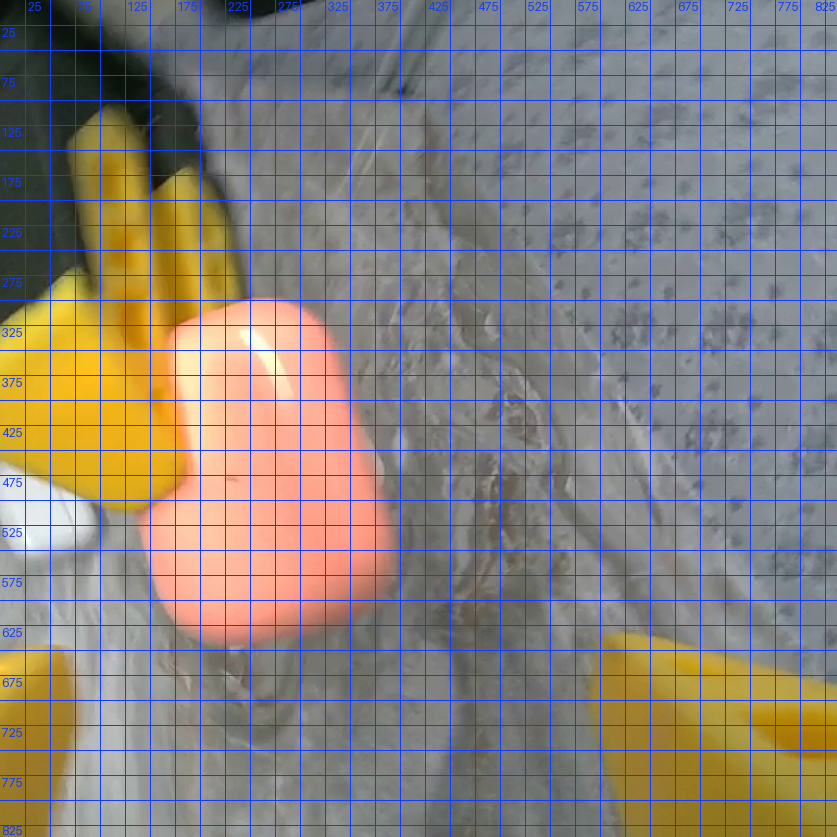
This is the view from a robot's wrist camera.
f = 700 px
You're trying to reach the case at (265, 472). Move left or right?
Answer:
Left
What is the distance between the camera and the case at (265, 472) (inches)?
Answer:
Around 4.5 inches
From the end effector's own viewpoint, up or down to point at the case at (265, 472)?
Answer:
Up
